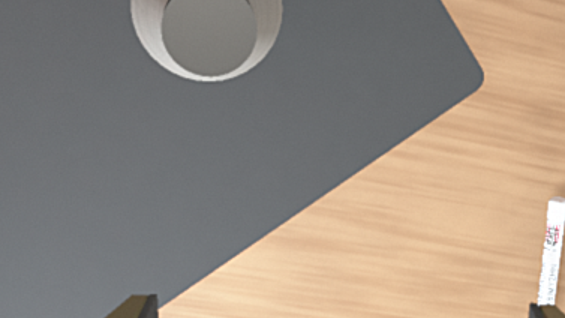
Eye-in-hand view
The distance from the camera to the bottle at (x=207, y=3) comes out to 0.252 m.
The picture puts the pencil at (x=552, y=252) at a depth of 0.449 m.
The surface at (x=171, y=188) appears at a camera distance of 0.423 m.
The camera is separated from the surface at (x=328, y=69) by 0.409 m.
